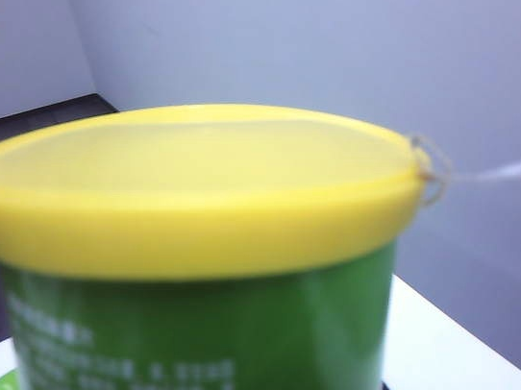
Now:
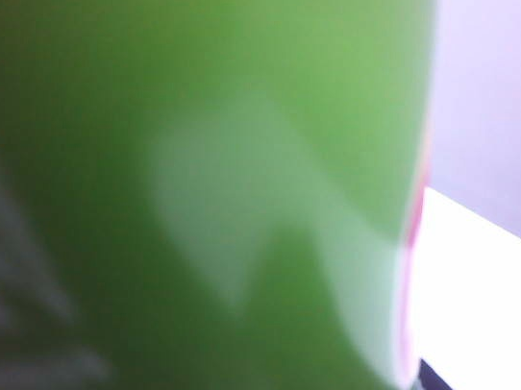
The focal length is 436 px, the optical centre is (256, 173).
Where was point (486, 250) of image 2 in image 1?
[444, 344]
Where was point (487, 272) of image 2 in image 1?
[443, 370]
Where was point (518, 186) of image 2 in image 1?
[498, 245]
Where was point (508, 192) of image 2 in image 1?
[488, 249]
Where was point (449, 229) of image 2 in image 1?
[411, 318]
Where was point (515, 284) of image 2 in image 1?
[467, 385]
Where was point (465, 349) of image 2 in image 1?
out of view
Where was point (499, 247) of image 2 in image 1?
[456, 342]
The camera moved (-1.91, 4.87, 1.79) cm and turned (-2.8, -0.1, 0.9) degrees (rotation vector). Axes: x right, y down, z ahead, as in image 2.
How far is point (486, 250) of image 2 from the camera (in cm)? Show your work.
Same point in image 1: (444, 344)
Lens distortion: small
Without the rotation = (444, 344) rotated by (2.8, 0.1, -0.9) degrees = (444, 317)
Shift in y = 317 - 250 = 67 px
Pixels from centre = 317 - 173 = 144 px
Depth = (focal length × move down - pixels from centre × move ahead) / shift = (436 × 4.87 - 144 × 1.79) / 67 = (2123.32 - 257.76) / 67 = 1865.56 / 67 = 27.8 cm
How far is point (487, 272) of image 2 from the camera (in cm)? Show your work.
Same point in image 1: (443, 370)
Lens distortion: small
Without the rotation = (443, 370) rotated by (2.8, 0.1, -0.9) degrees = (443, 342)
Shift in y = 342 - 272 = 70 px
Pixels from centre = 342 - 173 = 169 px
Depth = (focal length × move down - pixels from centre × move ahead) / shift = (436 × 4.87 - 169 × 1.79) / 70 = (2123.32 - 302.51) / 70 = 1820.81 / 70 = 26.0 cm
